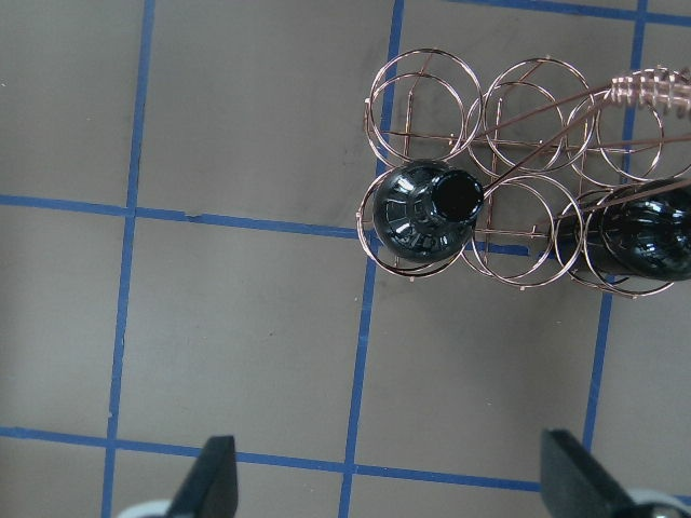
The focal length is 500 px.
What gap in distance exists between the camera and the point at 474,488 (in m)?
0.509

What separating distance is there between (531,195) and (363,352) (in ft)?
0.751

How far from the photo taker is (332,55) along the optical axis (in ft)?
1.599

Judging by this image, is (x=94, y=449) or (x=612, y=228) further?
(x=94, y=449)

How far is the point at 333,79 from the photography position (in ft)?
1.603

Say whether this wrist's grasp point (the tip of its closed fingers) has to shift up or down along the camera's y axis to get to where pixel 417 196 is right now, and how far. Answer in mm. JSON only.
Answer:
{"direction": "up", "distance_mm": 95}

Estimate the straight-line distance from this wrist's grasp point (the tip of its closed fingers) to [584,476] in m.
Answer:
0.061

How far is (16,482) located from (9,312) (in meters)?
0.179

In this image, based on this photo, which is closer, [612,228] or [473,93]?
[612,228]

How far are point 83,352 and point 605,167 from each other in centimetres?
55.5

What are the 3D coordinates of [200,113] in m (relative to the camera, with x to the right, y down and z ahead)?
(-0.150, -0.140, 0.492)

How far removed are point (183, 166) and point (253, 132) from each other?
78 millimetres

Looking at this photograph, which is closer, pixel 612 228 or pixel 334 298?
pixel 612 228

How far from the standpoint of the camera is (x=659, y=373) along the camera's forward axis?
0.501m

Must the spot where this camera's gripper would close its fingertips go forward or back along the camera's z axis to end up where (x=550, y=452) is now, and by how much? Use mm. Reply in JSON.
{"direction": "back", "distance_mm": 21}

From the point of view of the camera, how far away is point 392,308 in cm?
50.0

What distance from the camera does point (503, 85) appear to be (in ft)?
1.596

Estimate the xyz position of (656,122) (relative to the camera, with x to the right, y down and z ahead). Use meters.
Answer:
(0.300, -0.131, 0.489)

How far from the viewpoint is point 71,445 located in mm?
512

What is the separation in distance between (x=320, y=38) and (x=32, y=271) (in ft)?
1.214

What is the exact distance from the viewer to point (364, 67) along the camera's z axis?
0.488 meters

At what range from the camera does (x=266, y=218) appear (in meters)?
0.497

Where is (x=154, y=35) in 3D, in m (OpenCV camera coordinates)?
(-0.193, -0.217, 0.488)

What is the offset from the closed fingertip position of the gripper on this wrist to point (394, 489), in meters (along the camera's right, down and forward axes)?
(0.033, 0.180, 0.351)
